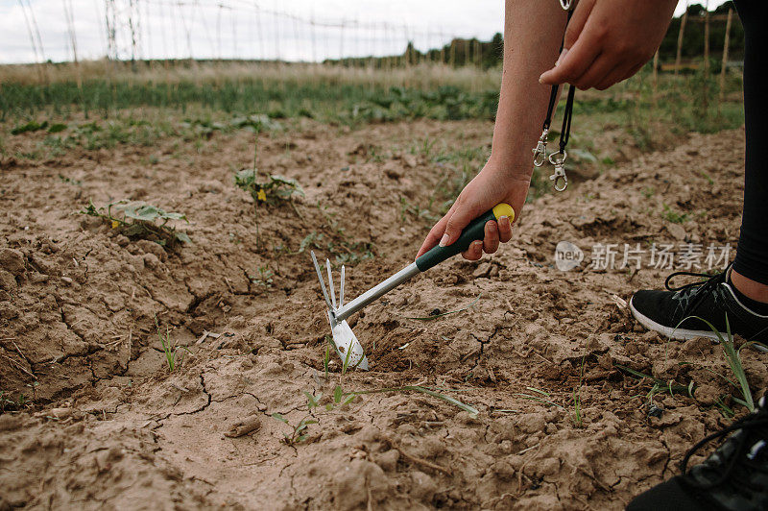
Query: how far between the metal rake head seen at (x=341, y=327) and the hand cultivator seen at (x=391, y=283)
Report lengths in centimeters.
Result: 12.0
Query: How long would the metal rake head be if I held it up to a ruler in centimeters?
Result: 19.2
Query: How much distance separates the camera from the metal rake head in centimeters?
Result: 94.3
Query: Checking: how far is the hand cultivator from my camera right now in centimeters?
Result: 89.0
